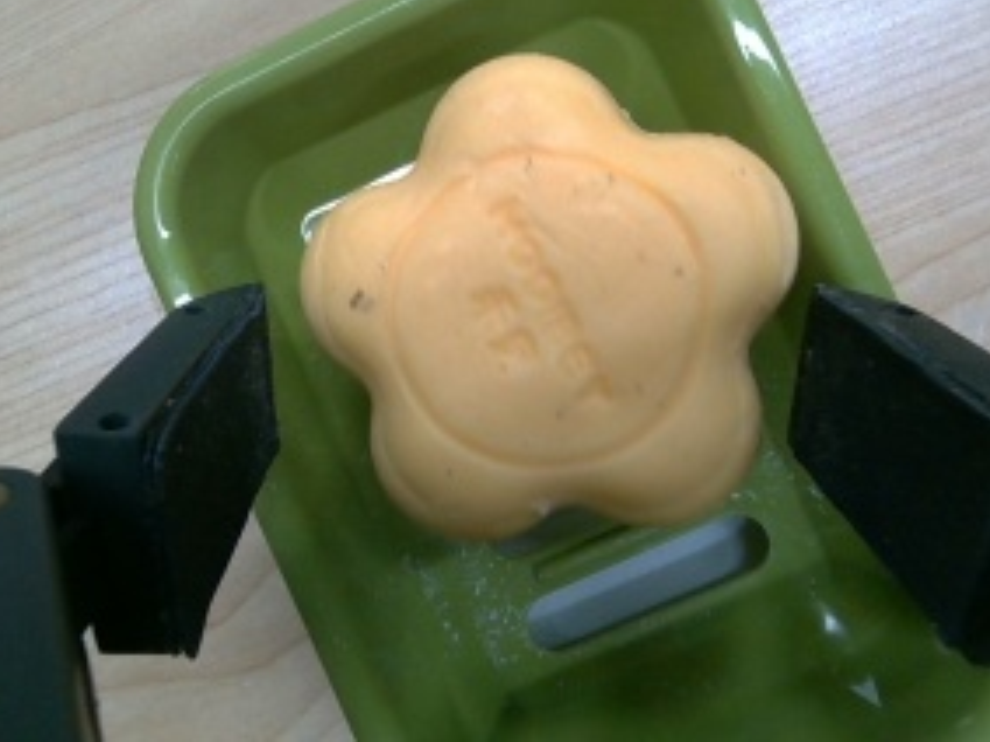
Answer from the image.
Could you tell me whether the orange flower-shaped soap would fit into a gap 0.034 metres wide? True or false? False.
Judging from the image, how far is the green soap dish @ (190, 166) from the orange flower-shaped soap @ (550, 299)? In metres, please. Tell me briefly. Close to 0.062 metres.
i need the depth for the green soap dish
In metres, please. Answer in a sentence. That's 0.111 metres.
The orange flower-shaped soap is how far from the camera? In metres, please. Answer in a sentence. The orange flower-shaped soap sits about 0.078 metres away.
